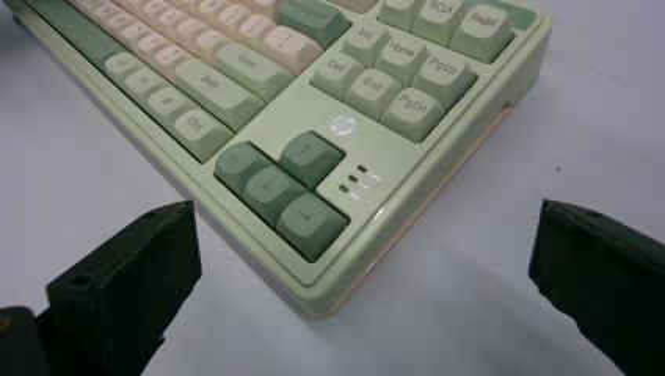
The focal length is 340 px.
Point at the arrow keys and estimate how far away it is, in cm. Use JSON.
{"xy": [279, 188], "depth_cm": 11.7}
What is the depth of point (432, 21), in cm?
13.8
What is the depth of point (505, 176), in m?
0.138
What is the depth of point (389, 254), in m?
0.129
